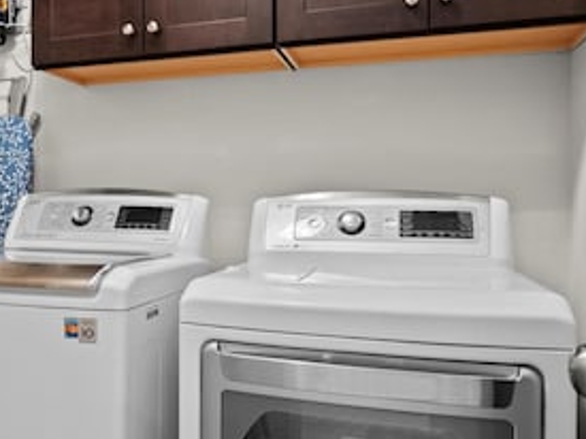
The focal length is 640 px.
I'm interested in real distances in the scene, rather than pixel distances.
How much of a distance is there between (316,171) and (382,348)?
3.05 feet

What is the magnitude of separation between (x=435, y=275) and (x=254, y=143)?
76 centimetres

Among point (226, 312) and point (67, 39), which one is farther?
point (67, 39)

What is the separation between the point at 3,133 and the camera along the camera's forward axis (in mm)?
2118

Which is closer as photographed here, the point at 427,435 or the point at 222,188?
the point at 427,435

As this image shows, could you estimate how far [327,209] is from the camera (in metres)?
1.79

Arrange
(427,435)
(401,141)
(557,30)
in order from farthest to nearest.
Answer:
(401,141) → (557,30) → (427,435)

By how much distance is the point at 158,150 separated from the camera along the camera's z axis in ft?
7.08

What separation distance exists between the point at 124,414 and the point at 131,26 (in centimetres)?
108

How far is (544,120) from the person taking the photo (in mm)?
1942

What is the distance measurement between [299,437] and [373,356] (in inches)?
8.8

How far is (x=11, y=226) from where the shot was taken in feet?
6.30

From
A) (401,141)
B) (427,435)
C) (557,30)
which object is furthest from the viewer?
(401,141)

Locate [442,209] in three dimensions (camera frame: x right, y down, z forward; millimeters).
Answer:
(369, -25, 1745)

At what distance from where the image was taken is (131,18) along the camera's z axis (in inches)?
70.3

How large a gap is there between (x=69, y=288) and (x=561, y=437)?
37.8 inches

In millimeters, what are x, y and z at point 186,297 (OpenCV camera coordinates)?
(-229, 163, 1318)

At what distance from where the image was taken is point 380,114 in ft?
6.66

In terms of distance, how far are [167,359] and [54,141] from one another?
1108 mm

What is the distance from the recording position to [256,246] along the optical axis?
1.78 metres

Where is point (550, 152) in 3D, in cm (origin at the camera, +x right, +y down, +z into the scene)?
(70, -19, 194)

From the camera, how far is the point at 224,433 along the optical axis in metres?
1.30

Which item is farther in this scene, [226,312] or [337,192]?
[337,192]
